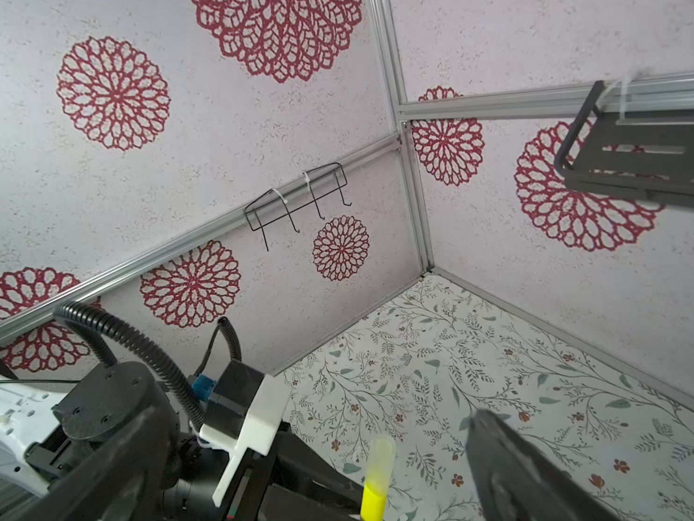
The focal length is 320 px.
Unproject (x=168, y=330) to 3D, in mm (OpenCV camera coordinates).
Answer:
(-404, 147, 682)

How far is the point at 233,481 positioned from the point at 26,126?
619 millimetres

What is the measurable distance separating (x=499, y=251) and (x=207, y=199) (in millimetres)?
647

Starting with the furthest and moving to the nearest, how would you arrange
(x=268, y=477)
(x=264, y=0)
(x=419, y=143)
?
(x=419, y=143) → (x=264, y=0) → (x=268, y=477)

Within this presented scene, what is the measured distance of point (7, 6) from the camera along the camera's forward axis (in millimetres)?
413

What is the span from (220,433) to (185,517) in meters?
0.09

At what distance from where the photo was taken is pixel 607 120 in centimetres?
42.3

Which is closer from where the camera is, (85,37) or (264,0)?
(85,37)

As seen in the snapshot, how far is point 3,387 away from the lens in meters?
0.28

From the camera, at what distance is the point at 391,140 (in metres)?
0.78

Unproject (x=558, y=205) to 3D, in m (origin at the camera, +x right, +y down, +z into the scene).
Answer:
(0.361, -0.091, 0.576)

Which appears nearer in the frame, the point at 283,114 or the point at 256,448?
the point at 256,448

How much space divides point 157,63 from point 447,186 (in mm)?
656

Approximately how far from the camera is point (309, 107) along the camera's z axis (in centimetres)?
68.3

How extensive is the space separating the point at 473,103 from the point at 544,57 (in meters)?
0.12

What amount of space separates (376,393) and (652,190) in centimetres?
51.3

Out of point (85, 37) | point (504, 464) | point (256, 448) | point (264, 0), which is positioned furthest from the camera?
point (264, 0)

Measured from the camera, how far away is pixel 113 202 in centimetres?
55.6

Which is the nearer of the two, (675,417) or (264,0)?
(675,417)

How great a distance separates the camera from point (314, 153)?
2.366ft

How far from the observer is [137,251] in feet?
1.98

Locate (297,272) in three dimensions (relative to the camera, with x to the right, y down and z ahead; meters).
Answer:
(-0.130, 0.027, 0.796)

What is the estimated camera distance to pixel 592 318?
2.046 feet
